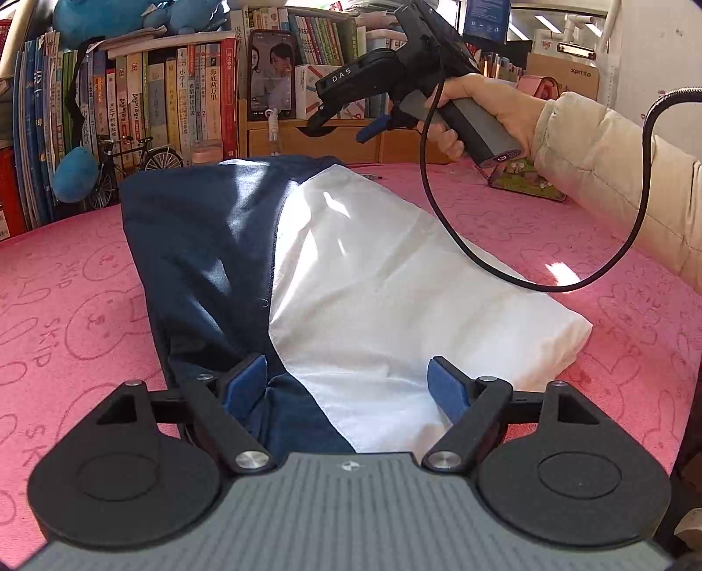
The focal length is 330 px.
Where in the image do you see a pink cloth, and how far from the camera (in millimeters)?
(88, 308), 190 millimeters

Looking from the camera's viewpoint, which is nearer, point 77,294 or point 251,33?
point 77,294

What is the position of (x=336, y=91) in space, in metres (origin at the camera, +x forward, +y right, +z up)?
(0.248, -0.012, 0.167)

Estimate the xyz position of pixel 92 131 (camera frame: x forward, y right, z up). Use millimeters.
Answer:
(322, -372, 221)

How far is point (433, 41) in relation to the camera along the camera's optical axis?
20.5 cm

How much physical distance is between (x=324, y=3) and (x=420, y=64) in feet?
1.423

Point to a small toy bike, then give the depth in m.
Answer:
(164,158), 0.408 m

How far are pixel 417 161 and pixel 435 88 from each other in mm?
392

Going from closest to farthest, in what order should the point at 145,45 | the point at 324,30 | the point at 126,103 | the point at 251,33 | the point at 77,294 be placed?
1. the point at 77,294
2. the point at 145,45
3. the point at 126,103
4. the point at 251,33
5. the point at 324,30

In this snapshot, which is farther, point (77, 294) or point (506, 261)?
point (506, 261)

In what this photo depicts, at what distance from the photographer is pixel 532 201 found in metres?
0.518

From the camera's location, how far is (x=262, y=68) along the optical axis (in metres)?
0.431

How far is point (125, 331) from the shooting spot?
177 mm

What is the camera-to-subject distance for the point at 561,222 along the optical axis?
1.447 ft

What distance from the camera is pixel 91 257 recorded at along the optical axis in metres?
0.251

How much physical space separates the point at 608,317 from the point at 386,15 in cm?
61.9

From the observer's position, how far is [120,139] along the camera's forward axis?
0.354 metres

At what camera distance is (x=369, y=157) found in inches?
22.22

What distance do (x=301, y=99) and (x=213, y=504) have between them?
1.781 ft
